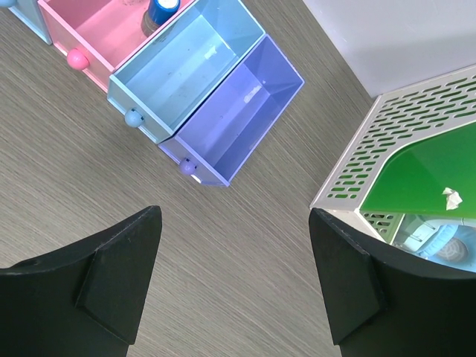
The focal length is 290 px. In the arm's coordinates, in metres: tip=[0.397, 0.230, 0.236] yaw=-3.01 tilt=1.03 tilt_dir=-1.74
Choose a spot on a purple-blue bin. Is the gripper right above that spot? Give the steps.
Purple-blue bin: at (210, 148)
Spot straight below the gripper: (154, 206)
Error right in the picture ≈ 0.066 m
Error up in the picture ≈ 0.074 m
Picture right, in the arm's axes = (cos(yaw), sin(yaw)) = (cos(-3.01), sin(-3.01)) = (-0.991, -0.131)
Picture up, in the arm's axes = (-sin(yaw), cos(yaw)) = (0.131, -0.991)
Move = error right × picture right + error up × picture up = 0.066 × (-0.991, -0.131) + 0.074 × (0.131, -0.991) = (-0.056, -0.082) m
Goal = tip + move = (0.397, 0.230) + (-0.056, -0.082) = (0.341, 0.148) m
Distance to move = √((-0.056)² + (-0.082)²) = 0.099 m
Lined up (within 0.02 m)? 0.099 ≥ 0.02, so no
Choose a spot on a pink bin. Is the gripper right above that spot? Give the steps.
Pink bin: at (98, 33)
Spot straight below the gripper: (154, 206)
Error right in the picture ≈ -0.069 m
Error up in the picture ≈ 0.188 m
Picture right, in the arm's axes = (cos(yaw), sin(yaw)) = (cos(-3.01), sin(-3.01)) = (-0.991, -0.131)
Picture up, in the arm's axes = (-sin(yaw), cos(yaw)) = (0.131, -0.991)
Move = error right × picture right + error up × picture up = -0.069 × (-0.991, -0.131) + 0.188 × (0.131, -0.991) = (0.093, -0.177) m
Goal = tip + move = (0.397, 0.230) + (0.093, -0.177) = (0.490, 0.053) m
Distance to move = √(0.093² + (-0.177)²) = 0.200 m
Lined up (within 0.02 m)? 0.200 ≥ 0.02, so no
